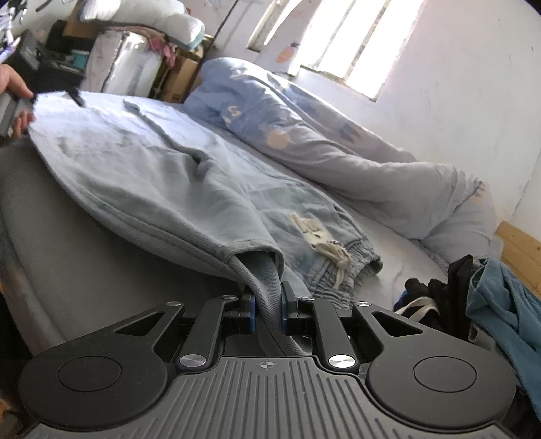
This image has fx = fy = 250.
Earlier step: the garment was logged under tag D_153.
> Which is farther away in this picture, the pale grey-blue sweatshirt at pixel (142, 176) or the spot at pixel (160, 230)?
The pale grey-blue sweatshirt at pixel (142, 176).
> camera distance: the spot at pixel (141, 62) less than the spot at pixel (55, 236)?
No.
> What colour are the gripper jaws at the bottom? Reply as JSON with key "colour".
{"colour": "black"}
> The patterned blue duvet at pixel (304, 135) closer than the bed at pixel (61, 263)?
No.
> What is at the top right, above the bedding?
It is a bright window.
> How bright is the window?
Very bright, overexposed
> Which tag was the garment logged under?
The garment was logged under tag D_153.
